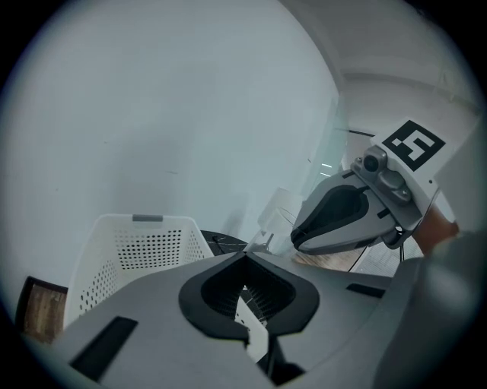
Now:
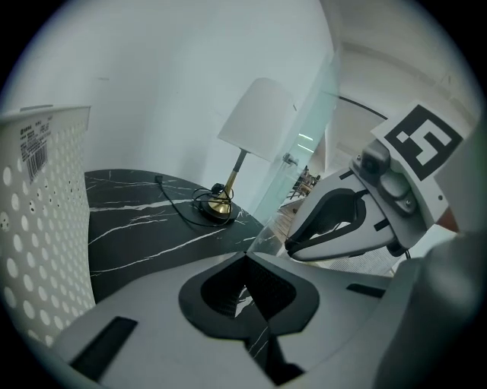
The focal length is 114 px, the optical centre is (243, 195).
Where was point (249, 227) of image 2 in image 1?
hidden
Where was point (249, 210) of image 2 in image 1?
[275, 248]
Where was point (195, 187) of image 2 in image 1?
[238, 242]
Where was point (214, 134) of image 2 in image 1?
[249, 200]
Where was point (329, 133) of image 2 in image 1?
[346, 161]
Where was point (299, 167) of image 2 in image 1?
hidden
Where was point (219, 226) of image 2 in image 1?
hidden
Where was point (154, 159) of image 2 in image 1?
[210, 223]
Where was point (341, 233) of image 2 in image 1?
on the gripper
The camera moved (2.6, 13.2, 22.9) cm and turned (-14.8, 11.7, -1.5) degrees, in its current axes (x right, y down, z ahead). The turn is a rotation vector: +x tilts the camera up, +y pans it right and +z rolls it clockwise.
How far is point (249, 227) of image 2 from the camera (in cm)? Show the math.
Match in image 1: hidden, so can't triangulate
Depth by eye ≈ 37.5 cm
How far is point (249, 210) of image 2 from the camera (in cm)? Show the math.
Match in image 1: (275, 248)
Lens distortion: too large to triangulate
Depth by eye ≈ 114.0 cm
